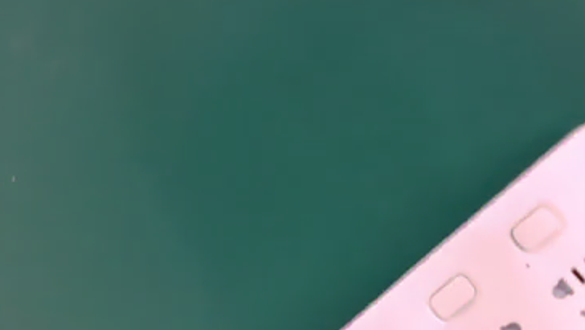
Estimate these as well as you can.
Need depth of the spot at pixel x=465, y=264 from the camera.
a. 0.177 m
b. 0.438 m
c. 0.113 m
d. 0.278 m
d. 0.278 m
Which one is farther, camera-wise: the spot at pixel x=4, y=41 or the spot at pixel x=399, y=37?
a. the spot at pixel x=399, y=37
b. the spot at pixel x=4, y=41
b. the spot at pixel x=4, y=41
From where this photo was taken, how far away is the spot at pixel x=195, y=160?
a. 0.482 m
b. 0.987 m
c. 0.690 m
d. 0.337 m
d. 0.337 m
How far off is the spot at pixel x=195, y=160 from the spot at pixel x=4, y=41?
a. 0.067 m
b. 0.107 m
b. 0.107 m
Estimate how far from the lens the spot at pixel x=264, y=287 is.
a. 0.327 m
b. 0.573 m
a. 0.327 m
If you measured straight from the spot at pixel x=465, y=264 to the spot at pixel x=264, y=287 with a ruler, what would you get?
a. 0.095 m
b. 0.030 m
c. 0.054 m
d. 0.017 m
a. 0.095 m
